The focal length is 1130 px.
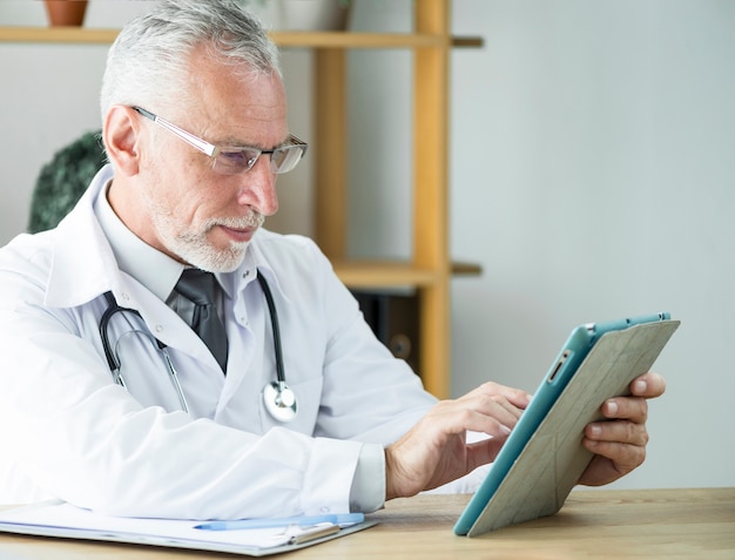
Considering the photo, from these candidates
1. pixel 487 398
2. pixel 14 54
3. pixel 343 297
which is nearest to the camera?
pixel 487 398

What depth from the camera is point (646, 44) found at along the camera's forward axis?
10.9ft

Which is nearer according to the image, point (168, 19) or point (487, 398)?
point (487, 398)

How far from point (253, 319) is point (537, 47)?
187 centimetres

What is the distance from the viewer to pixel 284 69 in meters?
3.29

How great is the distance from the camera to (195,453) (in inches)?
51.1

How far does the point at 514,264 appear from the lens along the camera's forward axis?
3.46 meters

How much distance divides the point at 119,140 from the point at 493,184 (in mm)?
1830

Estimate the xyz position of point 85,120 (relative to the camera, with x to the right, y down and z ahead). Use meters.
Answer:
(-0.80, -0.45, 3.19)

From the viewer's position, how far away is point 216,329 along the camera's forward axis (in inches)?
69.4

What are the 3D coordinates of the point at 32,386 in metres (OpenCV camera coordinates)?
(-0.41, 0.13, 1.38)

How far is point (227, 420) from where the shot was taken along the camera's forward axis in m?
1.74

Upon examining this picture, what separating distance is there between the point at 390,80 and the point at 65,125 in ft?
3.21

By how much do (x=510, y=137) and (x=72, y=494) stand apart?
7.71ft

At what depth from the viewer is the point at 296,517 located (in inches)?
50.2

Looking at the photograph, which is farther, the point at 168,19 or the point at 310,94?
the point at 310,94

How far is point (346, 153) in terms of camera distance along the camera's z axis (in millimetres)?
3434

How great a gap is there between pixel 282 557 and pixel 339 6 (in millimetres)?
2158

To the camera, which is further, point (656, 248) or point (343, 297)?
point (656, 248)

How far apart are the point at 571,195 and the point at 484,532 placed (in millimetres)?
2306

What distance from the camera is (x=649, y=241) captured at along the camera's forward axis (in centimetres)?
336

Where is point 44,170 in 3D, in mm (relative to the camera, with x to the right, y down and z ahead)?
(-845, -285, 2939)

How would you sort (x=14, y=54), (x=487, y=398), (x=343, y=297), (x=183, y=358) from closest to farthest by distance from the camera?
(x=487, y=398), (x=183, y=358), (x=343, y=297), (x=14, y=54)
